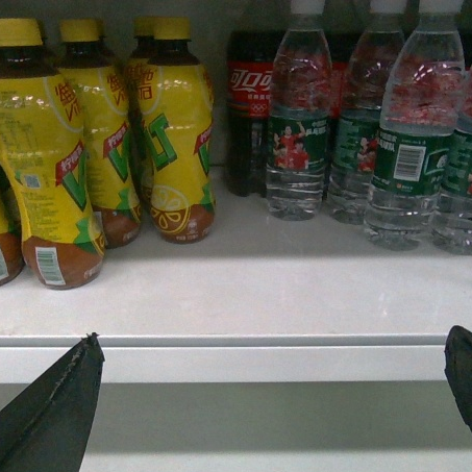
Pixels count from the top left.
* **tool-frame up/down offset to the dark cola bottle near [255, 41]:** up by 2 inches
